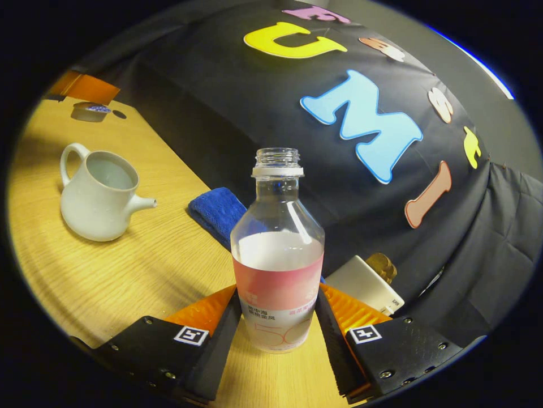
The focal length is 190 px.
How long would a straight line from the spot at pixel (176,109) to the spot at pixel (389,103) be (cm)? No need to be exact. 71
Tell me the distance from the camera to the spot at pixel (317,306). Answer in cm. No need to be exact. 11
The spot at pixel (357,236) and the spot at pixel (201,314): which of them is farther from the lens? spot at pixel (357,236)
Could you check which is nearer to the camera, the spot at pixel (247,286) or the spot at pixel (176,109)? spot at pixel (247,286)
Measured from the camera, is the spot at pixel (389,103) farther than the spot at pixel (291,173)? Yes.
